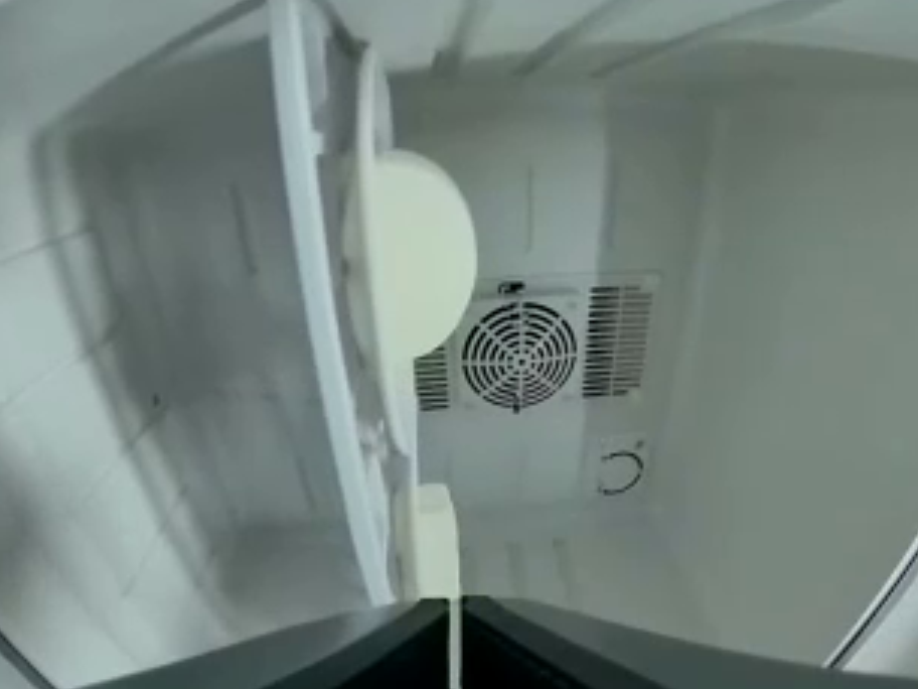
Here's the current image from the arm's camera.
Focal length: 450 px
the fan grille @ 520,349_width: 8.0cm
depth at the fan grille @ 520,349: 30.6cm
